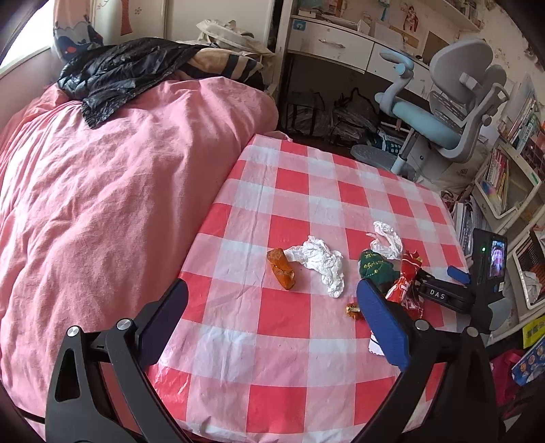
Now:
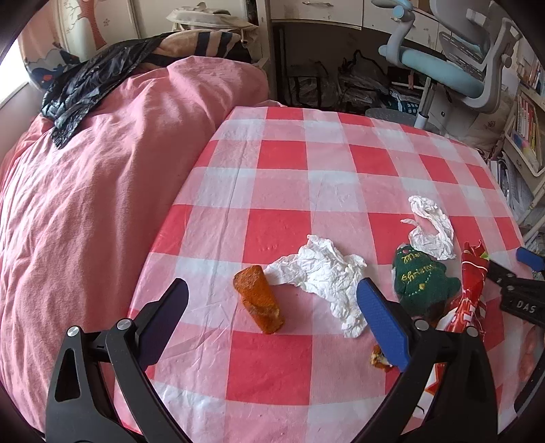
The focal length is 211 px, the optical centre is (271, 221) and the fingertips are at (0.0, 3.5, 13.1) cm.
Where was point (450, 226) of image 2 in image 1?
[400, 243]
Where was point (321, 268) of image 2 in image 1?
[317, 254]
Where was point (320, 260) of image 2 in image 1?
[317, 250]
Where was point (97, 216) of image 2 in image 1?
[157, 199]
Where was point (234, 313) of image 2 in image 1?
[263, 276]
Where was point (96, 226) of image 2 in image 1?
[157, 206]
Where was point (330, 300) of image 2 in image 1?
[322, 273]
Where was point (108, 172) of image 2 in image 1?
[165, 166]
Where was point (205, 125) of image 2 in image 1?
[234, 145]
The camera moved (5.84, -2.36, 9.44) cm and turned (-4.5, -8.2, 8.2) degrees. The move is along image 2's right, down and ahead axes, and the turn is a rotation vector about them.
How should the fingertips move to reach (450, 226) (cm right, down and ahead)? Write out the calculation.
Same point in image 1: (400, 243)
Lens distortion: significant, but it mostly cancels in the depth
Corrected for the turn = (400, 243) rotated by (4.5, 8.2, -8.2) degrees = (446, 205)
Disparity in y = 205 - 226 = -21 px
Pixels from centre = 205 - 221 = -16 px
Depth = (focal length × move down - pixels from centre × move ahead) / disparity = (211 × (-2.36) - (-16) × 9.44) / (-21) = (-497.96 - (-151.04)) / (-21) = -346.92 / (-21) = 16.5 cm
Right of the camera ≈ 19.3 cm
Down from the camera ≈ 0.5 cm
From the fingertips = (right, down, depth) - fingertips = (19.3, 0.5, 16.5) - (0.0, 3.5, 13.1) = (19.3, -3.0, 3.4) cm
Would the fingertips close on that exact spot? no
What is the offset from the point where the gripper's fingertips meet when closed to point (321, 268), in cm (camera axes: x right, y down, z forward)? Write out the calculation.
Same point in image 1: (317, 254)
Lens distortion: small
Corrected for the turn = (317, 254) rotated by (4.5, 8.2, -8.2) degrees = (353, 229)
Disparity in y = 229 - 268 = -39 px
Pixels from centre = 229 - 221 = 8 px
Depth = (focal length × move down - pixels from centre × move ahead) / disparity = (211 × (-2.36) - 8 × 9.44) / (-39) = (-497.96 - 75.52) / (-39) = -573.48 / (-39) = 14.7 cm
Right of the camera ≈ 3.6 cm
Down from the camera ≈ 3.4 cm
From the fingertips = (right, down, depth) - fingertips = (3.6, 3.4, 14.7) - (0.0, 3.5, 13.1) = (3.6, -0.1, 1.6) cm
Would the fingertips close on that exact spot? no
